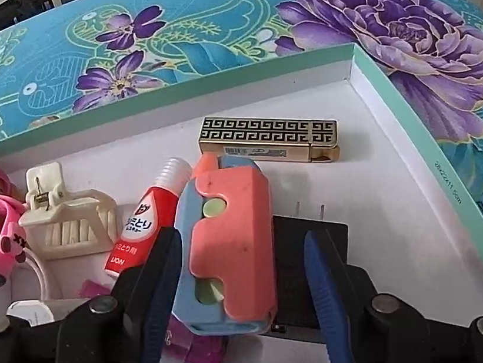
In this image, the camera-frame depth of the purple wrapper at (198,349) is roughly 140 millimetres.
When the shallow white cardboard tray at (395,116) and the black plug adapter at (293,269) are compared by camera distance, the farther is the shallow white cardboard tray.
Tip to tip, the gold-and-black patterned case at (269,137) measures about 81 millimetres.
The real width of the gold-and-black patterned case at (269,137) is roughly 24 millimetres.
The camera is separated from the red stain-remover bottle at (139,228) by 171 millimetres.
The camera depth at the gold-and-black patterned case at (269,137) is 207 millimetres.
